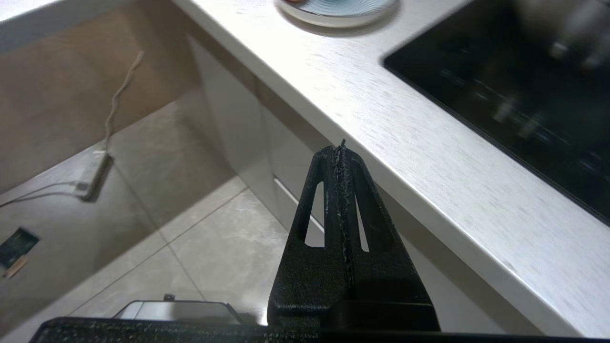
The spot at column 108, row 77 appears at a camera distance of 145.2cm.
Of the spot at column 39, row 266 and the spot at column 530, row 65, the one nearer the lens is the spot at column 530, row 65.
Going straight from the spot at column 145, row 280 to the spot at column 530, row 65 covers 117.3cm.
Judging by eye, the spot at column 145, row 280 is 104.0cm from the camera.
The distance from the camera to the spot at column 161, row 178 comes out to 123.5cm.
